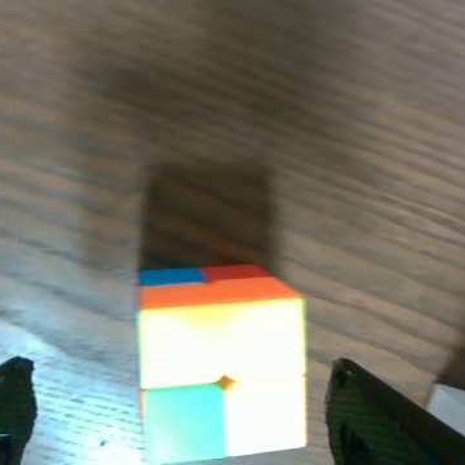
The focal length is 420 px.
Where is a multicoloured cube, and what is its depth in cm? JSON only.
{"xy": [220, 314], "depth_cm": 12.1}
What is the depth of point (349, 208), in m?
0.174
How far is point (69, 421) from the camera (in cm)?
17.3
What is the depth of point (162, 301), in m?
0.128
